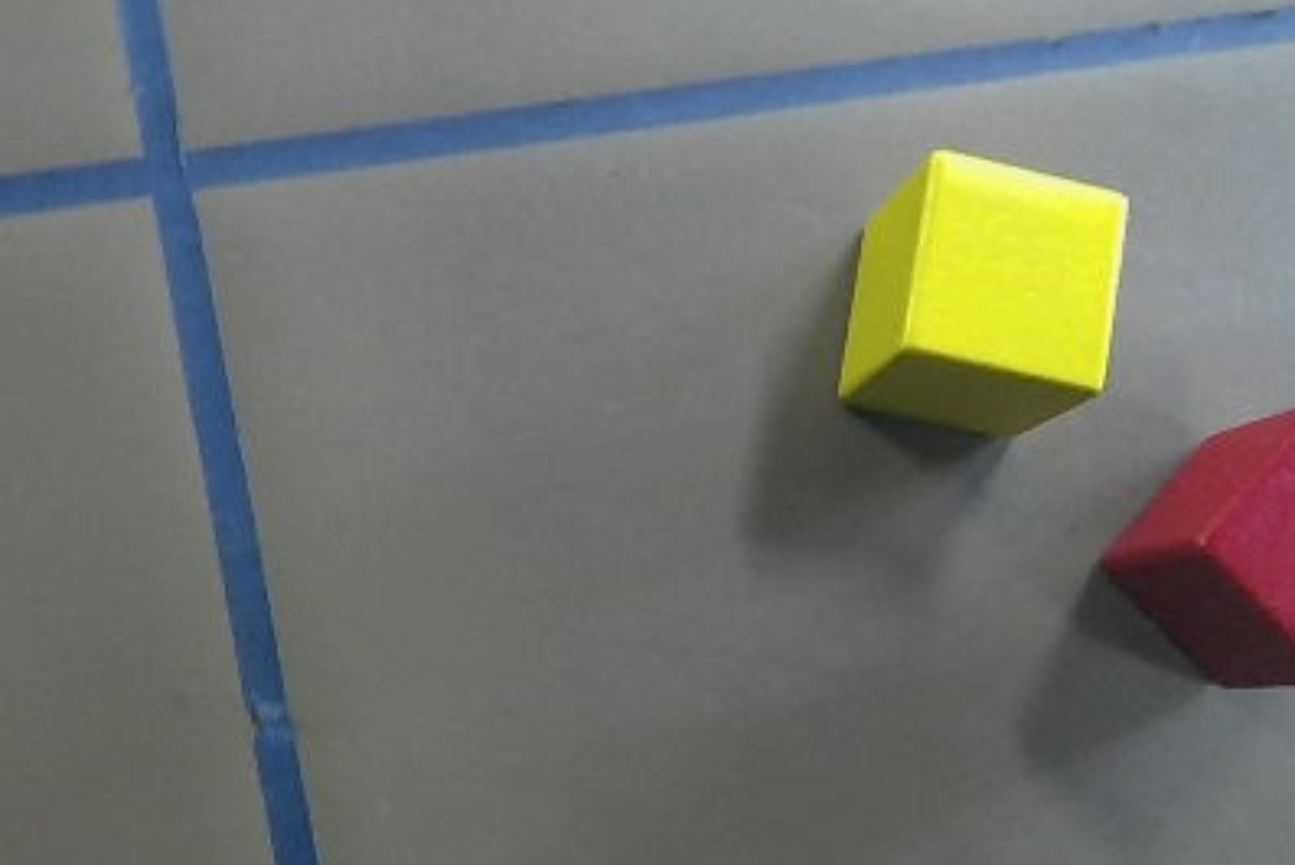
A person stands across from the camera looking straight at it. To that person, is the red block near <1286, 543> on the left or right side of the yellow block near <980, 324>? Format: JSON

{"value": "left"}

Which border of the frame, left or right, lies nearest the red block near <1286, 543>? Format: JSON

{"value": "right"}

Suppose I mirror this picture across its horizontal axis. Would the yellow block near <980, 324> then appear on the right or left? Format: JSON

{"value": "right"}

